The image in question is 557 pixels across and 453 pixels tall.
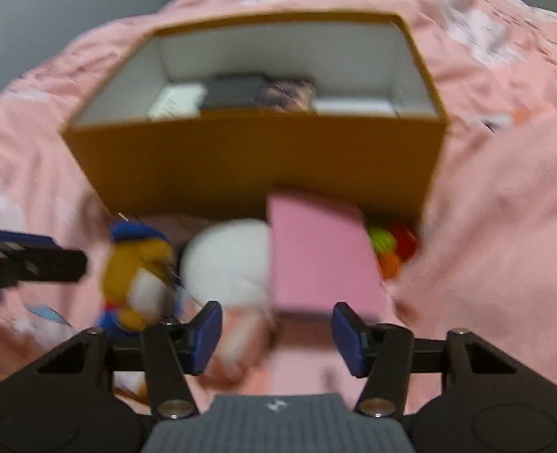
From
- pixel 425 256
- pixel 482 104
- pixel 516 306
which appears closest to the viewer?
pixel 516 306

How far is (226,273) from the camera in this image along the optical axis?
214 mm

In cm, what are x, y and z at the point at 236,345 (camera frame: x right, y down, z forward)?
(-2.5, 7.2, 19.8)

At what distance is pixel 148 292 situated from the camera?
0.221 m

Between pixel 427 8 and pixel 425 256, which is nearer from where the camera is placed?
pixel 425 256

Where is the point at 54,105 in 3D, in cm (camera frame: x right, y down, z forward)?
(-31.5, -17.1, 38.6)

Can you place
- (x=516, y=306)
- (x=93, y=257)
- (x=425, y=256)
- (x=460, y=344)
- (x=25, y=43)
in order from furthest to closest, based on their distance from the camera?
(x=25, y=43) > (x=93, y=257) > (x=425, y=256) > (x=516, y=306) > (x=460, y=344)

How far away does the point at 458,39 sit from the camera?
17.81 inches

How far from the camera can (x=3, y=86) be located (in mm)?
963

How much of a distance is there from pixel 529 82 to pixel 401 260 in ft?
1.290

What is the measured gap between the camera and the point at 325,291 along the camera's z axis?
194 millimetres

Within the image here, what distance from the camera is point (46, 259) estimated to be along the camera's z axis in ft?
0.447

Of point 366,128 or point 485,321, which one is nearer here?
point 485,321

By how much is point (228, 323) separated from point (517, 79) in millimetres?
527

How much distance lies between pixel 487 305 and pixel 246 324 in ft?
0.484

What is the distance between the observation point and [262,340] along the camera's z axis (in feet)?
0.700

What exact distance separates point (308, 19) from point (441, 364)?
37.1 cm

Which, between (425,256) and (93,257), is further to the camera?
(93,257)

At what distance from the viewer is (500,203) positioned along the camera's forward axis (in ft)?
0.666

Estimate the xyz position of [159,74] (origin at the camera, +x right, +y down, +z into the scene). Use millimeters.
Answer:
(-151, -194, 387)

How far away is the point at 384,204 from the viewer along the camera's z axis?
0.256 meters

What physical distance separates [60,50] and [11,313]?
1509 millimetres

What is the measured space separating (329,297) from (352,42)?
303mm
